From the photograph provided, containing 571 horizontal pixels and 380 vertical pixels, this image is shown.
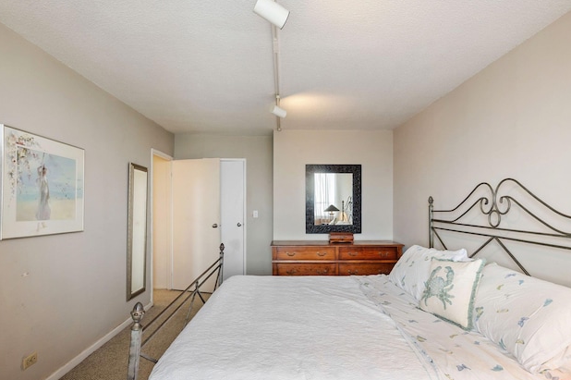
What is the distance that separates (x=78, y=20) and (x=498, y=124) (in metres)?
2.84

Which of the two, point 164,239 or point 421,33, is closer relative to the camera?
point 421,33

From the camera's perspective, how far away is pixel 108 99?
2.89m

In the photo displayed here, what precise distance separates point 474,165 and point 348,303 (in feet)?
5.02

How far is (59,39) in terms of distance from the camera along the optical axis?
6.35 ft

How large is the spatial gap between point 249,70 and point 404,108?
1860mm

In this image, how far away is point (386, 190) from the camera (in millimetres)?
4226

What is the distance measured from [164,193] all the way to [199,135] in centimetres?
108

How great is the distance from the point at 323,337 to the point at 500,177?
1.70 metres

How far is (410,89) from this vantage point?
270cm

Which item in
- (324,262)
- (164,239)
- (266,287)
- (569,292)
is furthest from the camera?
(164,239)

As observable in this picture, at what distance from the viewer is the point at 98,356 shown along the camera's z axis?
2576 millimetres

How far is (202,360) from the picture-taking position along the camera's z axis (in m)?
1.32

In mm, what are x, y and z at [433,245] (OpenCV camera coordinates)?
(1541, 577, 3010)

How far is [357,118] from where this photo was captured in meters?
3.65

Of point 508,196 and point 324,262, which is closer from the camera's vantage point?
point 508,196

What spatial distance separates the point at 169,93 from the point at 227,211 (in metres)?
2.25

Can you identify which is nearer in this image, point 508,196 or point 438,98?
point 508,196

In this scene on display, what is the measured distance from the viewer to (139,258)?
11.8ft

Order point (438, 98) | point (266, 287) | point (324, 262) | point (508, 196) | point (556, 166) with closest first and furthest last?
1. point (556, 166)
2. point (508, 196)
3. point (266, 287)
4. point (438, 98)
5. point (324, 262)

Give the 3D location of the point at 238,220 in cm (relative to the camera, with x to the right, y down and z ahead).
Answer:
(-75, 49, 467)

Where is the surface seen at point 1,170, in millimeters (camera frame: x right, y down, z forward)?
(-1749, -119, 1791)

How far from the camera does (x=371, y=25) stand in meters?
1.73
